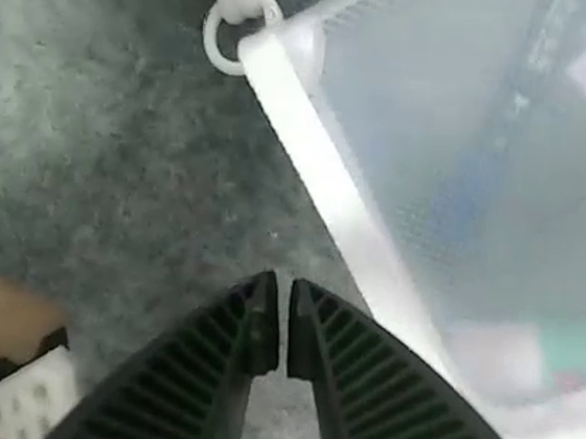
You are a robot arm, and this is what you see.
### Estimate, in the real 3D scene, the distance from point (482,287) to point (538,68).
62mm

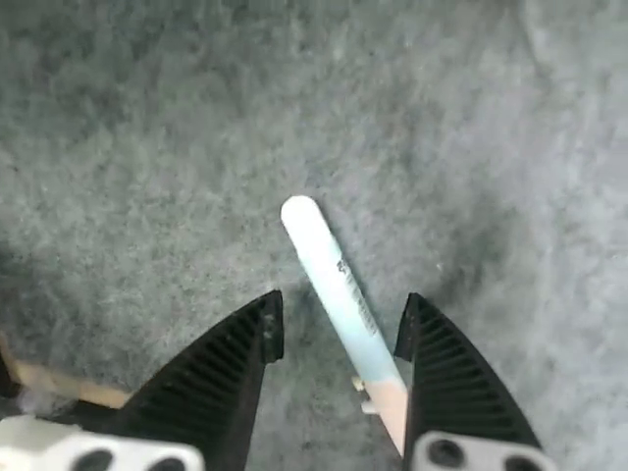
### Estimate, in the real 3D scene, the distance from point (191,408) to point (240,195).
60mm

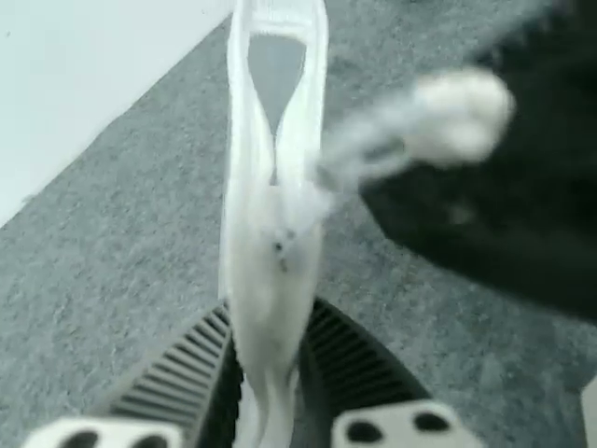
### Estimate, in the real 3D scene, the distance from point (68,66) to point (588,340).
463mm

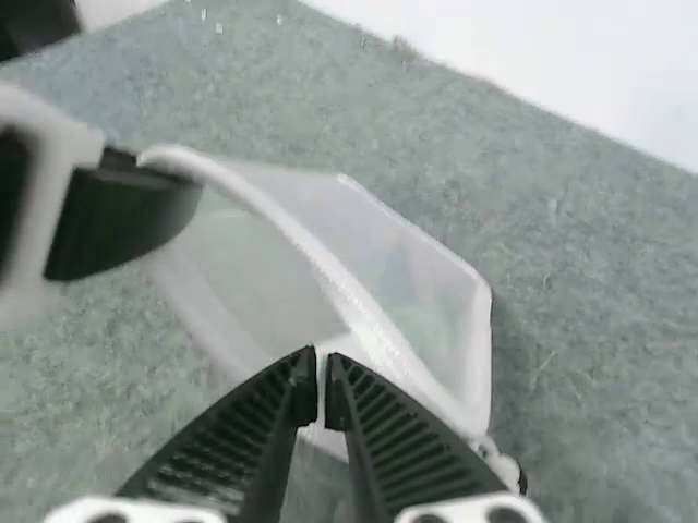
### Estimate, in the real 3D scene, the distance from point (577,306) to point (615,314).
25mm

